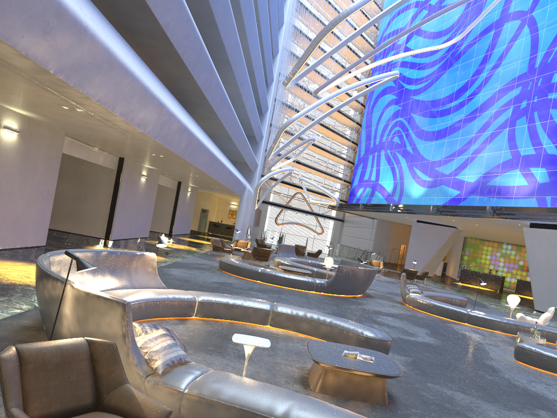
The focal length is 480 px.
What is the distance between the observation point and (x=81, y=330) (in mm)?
4454

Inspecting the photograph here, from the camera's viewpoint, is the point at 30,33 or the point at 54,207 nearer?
the point at 30,33

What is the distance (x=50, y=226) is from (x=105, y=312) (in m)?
17.4

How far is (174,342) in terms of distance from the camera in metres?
4.54

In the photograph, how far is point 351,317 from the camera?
453 inches

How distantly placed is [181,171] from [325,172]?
38.2 metres

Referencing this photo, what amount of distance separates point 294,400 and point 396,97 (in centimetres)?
3877

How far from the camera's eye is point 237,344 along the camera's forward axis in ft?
23.6

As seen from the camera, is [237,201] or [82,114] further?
[237,201]

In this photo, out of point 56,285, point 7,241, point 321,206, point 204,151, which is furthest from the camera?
point 321,206

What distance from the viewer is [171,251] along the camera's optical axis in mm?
19952

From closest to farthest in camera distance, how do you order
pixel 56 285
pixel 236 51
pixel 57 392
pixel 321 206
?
pixel 57 392 < pixel 56 285 < pixel 236 51 < pixel 321 206

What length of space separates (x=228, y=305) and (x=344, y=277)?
7.02 m

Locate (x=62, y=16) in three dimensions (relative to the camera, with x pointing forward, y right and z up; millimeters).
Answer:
(6409, -2874, 2782)

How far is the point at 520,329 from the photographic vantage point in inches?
522

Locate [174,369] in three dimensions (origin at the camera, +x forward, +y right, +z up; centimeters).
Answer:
(436, -94, -131)

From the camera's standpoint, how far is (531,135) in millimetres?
24945

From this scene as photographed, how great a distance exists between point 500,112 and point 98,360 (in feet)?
93.9

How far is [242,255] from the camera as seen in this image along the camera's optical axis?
2442cm

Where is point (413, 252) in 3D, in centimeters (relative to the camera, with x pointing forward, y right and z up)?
(3690, 1034, -209)

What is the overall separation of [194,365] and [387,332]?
21.9 feet

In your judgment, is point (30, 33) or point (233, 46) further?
point (233, 46)

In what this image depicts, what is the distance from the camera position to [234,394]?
4089 mm
